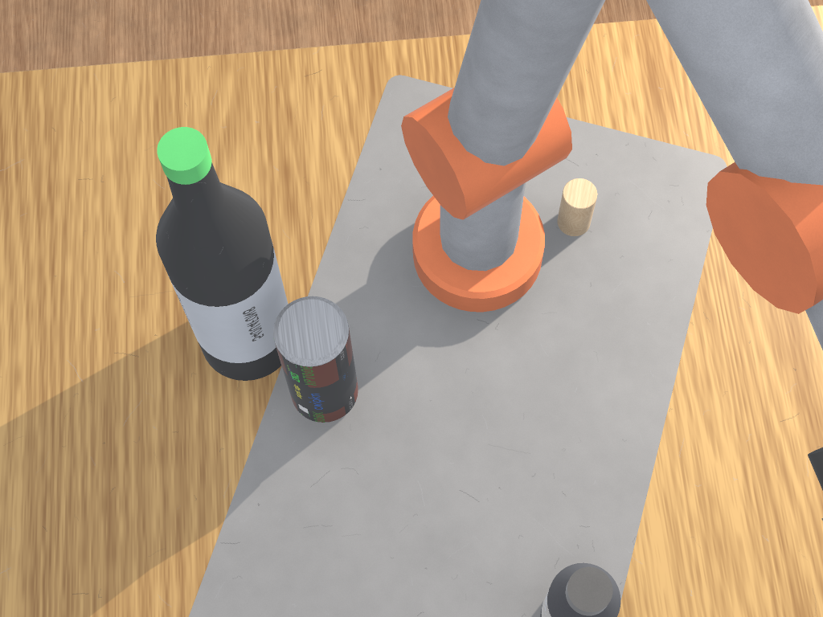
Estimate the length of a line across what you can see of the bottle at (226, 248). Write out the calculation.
Physical size ≈ 7.3 cm
Edge pixels: (168, 275), (268, 230)
Size in the image = √((268 − 168)² + (275 − 230)²) = 110 px
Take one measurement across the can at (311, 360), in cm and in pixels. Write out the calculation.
Physical size ≈ 5.1 cm
Edge pixels: (282, 368), (352, 350)
Size in the image = √((352 − 282)² + (368 − 350)²) = 72 px
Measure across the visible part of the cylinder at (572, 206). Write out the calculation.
Physical size ≈ 2.7 cm
Edge pixels: (560, 204), (593, 210)
Size in the image = √((593 − 560)² + (210 − 204)²) = 34 px
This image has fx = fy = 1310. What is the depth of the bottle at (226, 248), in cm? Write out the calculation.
Distance = focal length × physical size / size in the image = 1310 × 7.3 / 110 = 86.9 cm
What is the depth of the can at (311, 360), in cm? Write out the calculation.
Distance = focal length × physical size / size in the image = 1310 × 5.1 / 72 = 92.8 cm
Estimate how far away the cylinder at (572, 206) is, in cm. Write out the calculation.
Distance = focal length × physical size / size in the image = 1310 × 2.7 / 34 = 104.0 cm
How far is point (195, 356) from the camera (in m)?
1.05
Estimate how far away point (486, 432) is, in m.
1.02
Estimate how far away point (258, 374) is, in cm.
103.3
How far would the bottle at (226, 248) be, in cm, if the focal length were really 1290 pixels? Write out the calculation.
Distance = focal length × physical size / size in the image = 1290 × 7.3 / 110 = 85.6 cm
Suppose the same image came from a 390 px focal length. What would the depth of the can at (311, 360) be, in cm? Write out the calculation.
Distance = focal length × physical size / size in the image = 390 × 5.1 / 72 = 27.6 cm
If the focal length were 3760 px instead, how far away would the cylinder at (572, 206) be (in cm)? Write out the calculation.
Distance = focal length × physical size / size in the image = 3760 × 2.7 / 34 = 298.6 cm
